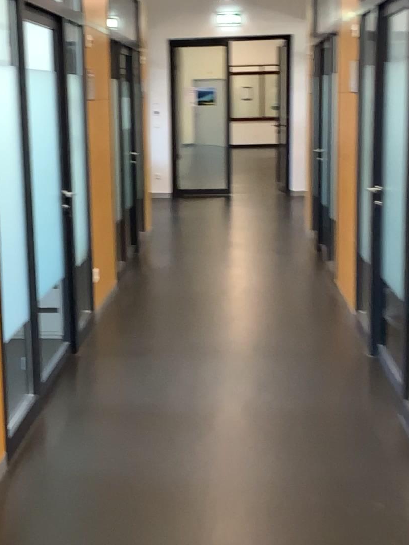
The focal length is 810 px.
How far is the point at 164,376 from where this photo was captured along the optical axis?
462cm

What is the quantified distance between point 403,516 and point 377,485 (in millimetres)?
244

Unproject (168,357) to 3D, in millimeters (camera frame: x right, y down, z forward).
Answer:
(-222, 508, 4937)

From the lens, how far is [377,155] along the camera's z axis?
4853 millimetres

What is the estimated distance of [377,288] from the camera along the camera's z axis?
5.02 metres

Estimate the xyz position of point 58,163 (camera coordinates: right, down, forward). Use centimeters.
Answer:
(-84, -62, 456)

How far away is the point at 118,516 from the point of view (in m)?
3.12

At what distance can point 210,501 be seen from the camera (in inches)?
127

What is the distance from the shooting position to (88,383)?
4.52 m

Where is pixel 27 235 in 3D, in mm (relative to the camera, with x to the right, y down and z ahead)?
(-873, -181, 3946)

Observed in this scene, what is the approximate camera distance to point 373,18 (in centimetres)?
489

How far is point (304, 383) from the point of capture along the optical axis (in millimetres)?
4457

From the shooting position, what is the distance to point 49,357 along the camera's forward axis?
440 cm
